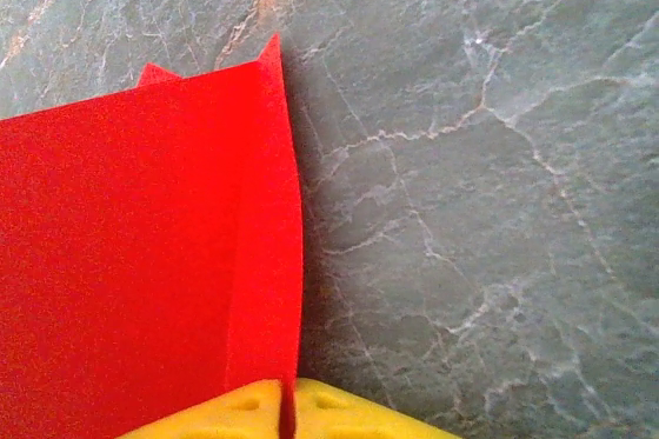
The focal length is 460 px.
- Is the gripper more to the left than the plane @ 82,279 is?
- no
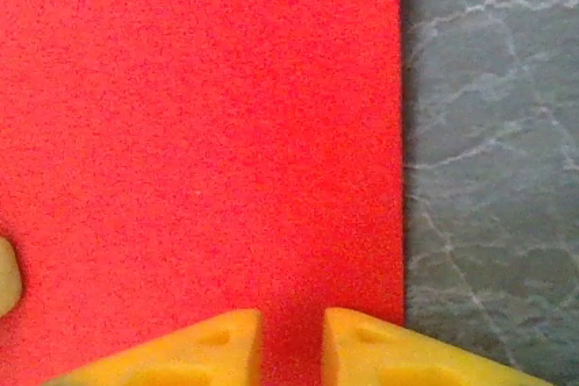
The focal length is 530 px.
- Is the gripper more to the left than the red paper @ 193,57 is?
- no
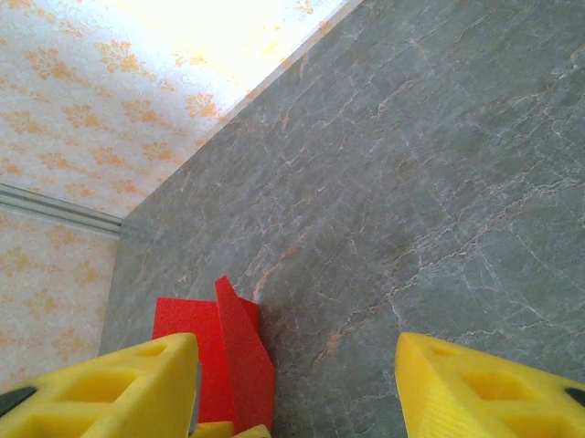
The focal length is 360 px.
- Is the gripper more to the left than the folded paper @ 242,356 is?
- no
